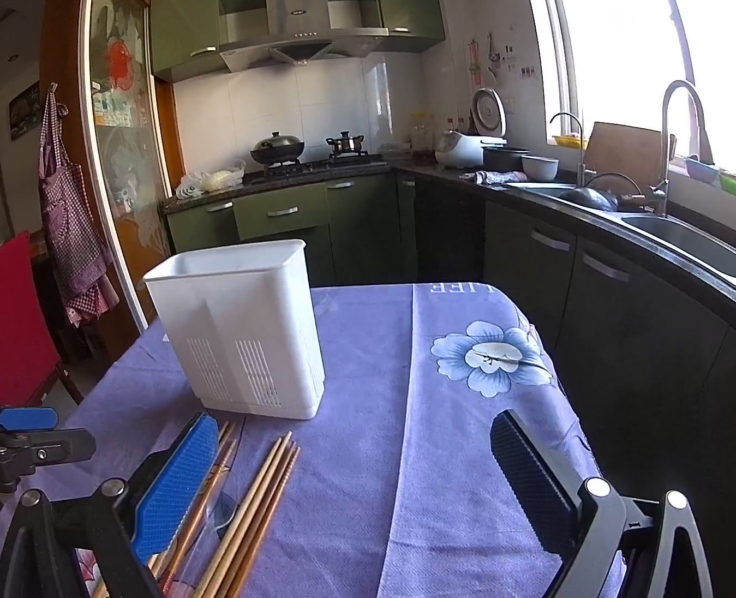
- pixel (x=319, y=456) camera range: 26 cm.
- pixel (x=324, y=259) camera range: 185 cm.
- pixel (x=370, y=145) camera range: 217 cm.
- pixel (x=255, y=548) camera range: 18 cm.
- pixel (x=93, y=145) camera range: 81 cm.
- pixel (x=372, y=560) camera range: 17 cm.
